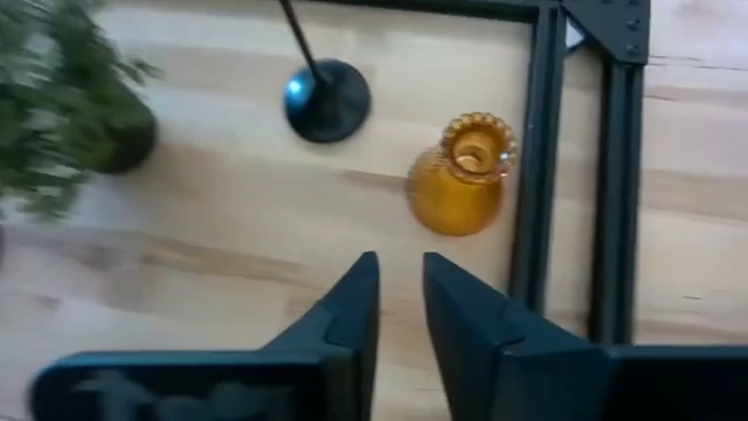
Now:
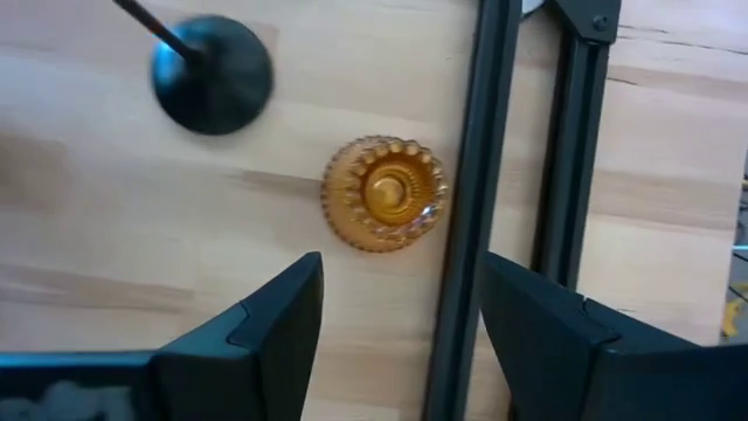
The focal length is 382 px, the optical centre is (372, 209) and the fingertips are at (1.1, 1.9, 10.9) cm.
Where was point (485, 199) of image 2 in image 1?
[546, 190]
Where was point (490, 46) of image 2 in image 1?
[542, 71]
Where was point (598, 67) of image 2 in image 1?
[636, 83]
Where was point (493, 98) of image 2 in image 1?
[548, 111]
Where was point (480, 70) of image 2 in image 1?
[536, 90]
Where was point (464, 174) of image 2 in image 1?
[527, 173]
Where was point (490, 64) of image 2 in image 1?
[543, 85]
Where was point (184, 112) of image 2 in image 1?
[305, 128]
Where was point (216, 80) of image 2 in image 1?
[331, 103]
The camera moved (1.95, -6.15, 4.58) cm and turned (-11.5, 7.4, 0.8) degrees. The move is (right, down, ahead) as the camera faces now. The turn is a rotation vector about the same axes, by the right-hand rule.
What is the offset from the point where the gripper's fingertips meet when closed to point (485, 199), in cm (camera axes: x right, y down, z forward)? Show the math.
Same point in image 1: (546, 190)
Lens distortion: small
With the camera's turn undone = (546, 190) rotated by (11.5, -7.4, -0.8) degrees = (493, 112)
Parallax in y = 112 - 199 = -87 px
Pixels from centre = 112 - 209 = -97 px
Depth = (focal length * move down - pixels from centre * move ahead) / parallax = (382 * (-6.15) - (-97) * 4.58) / (-87) = (-2349.3 - (-444.26)) / (-87) = -1905.04 / (-87) = 21.9 cm
Right of the camera = (x - centre x) * depth / focal length = (485 - 372) * 21.9 / 382 = 6.5 cm
Down from the camera = (y - centre y) * depth / focal length = (199 - 209) * 21.9 / 382 = -0.6 cm
Offset = (right, down, depth) - fingertips = (6.5, -0.6, 21.9) - (1.1, 1.9, 10.9) = (5.4, -2.5, 11.0) cm
Is that point where the fingertips would close? no
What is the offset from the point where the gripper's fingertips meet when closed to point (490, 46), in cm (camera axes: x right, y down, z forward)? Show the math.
Same point in image 1: (542, 71)
Lens distortion: small
With the camera's turn undone = (542, 71) rotated by (11.5, -7.4, -0.8) degrees = (497, -16)
Parallax in y = -16 - 46 = -62 px
Pixels from centre = -16 - 209 = -225 px
Depth = (focal length * move down - pixels from centre * move ahead) / parallax = (382 * (-6.15) - (-225) * 4.58) / (-62) = (-2349.3 - (-1030.5)) / (-62) = -1318.8 / (-62) = 21.3 cm
Right of the camera = (x - centre x) * depth / focal length = (490 - 372) * 21.3 / 382 = 6.6 cm
Down from the camera = (y - centre y) * depth / focal length = (46 - 209) * 21.3 / 382 = -9.1 cm
Offset = (right, down, depth) - fingertips = (6.6, -9.1, 21.3) - (1.1, 1.9, 10.9) = (5.5, -11.0, 10.4) cm
Is that point where the fingertips would close? no
